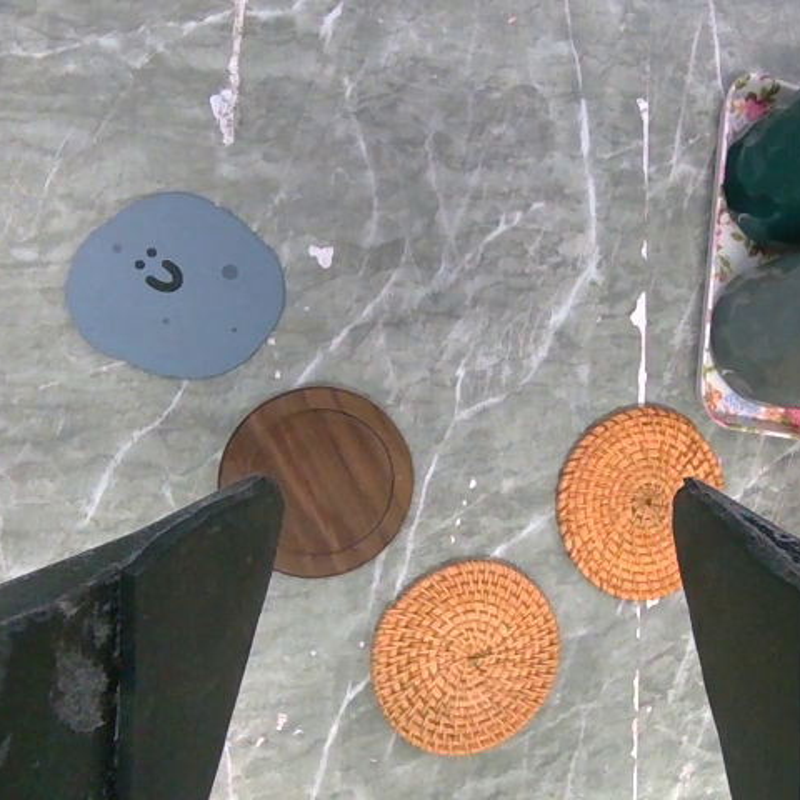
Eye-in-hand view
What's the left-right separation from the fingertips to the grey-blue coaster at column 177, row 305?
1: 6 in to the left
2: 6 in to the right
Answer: 1
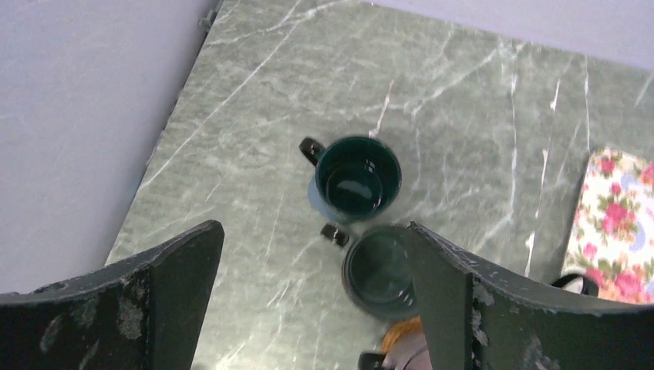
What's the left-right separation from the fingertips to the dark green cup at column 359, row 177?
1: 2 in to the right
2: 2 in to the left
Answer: 1
